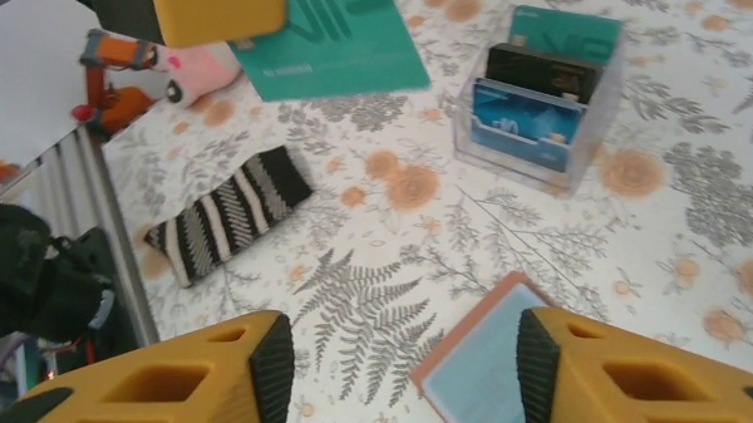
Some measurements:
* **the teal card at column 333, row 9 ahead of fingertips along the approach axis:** 8 centimetres
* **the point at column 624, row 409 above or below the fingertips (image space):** Below
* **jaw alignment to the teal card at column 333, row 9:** Left 2 centimetres, up 5 centimetres
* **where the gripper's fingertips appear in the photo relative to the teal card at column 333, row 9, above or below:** Below
